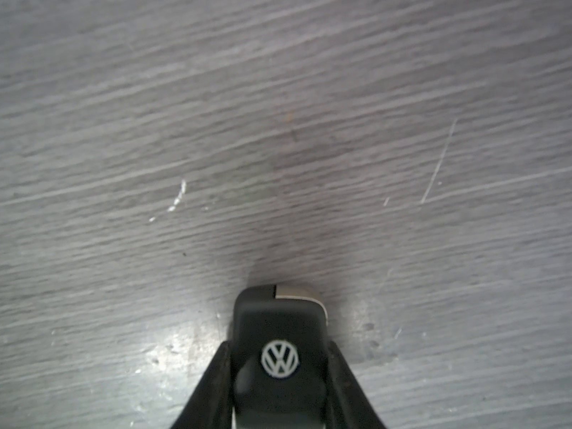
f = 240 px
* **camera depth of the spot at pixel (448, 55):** 0.080 metres
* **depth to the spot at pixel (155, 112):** 0.084 metres
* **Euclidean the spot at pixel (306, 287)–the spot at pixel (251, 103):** 0.066 metres
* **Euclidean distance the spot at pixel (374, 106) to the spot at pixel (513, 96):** 0.047 metres
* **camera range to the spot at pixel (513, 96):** 0.081 metres
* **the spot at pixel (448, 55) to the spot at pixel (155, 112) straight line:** 0.101 metres
